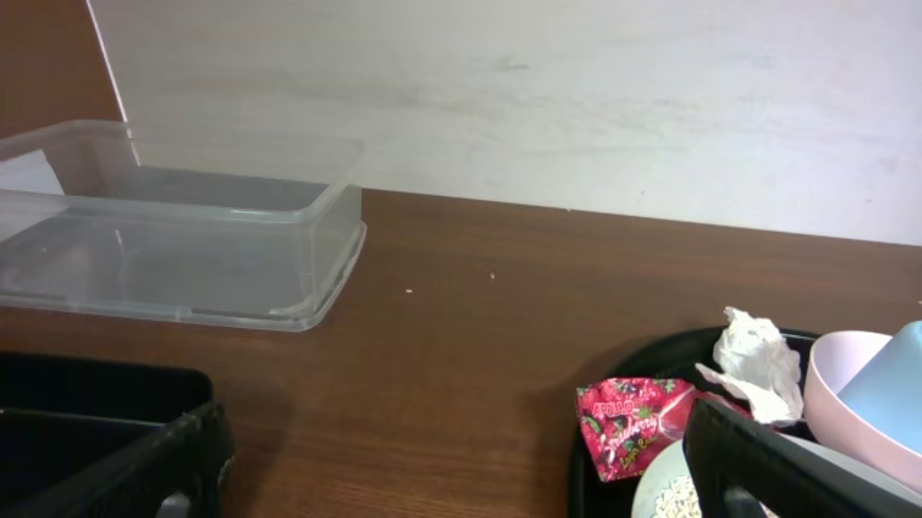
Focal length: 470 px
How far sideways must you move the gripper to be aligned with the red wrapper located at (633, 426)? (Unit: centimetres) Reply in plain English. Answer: The lateral shift required before the jaws line up with the red wrapper located at (633, 426) is 10.6 cm right.
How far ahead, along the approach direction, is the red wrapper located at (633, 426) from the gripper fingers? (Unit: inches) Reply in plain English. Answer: The forward offset of the red wrapper located at (633, 426) from the gripper's fingertips along the gripper's pointing direction is 5.7 in.
